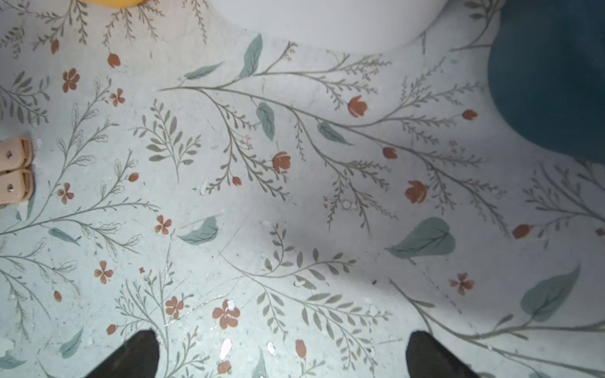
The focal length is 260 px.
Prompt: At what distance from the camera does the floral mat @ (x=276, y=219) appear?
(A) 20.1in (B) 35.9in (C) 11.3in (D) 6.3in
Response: (D)

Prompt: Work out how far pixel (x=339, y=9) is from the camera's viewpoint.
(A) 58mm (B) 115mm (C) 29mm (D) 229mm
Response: (B)

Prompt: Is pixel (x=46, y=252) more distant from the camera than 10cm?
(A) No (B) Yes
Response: (B)

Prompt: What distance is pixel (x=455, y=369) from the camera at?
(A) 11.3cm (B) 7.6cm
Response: (B)

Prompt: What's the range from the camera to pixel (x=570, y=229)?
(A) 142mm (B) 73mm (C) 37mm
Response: (A)

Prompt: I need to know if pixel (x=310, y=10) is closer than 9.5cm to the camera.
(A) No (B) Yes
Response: (A)

